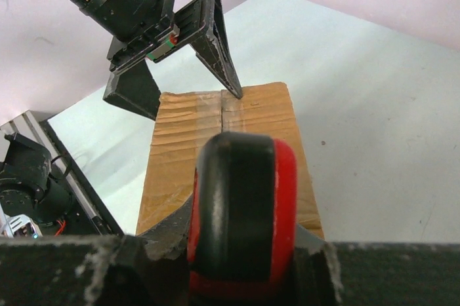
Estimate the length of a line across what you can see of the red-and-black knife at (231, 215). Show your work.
Real size: about 2.5 cm
Edge pixels: (192, 212), (296, 222)
Apparent size = sqrt((296 - 192)^2 + (222 - 212)^2) = 104 px
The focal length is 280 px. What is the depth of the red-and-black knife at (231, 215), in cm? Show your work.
Depth = focal length * real size / apparent size = 280 * 2.5 / 104 = 6.7 cm
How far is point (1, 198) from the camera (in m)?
0.36
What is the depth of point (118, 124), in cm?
57.8
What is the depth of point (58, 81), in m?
0.65
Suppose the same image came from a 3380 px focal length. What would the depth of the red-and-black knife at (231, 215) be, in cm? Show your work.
Depth = focal length * real size / apparent size = 3380 * 2.5 / 104 = 81.2 cm
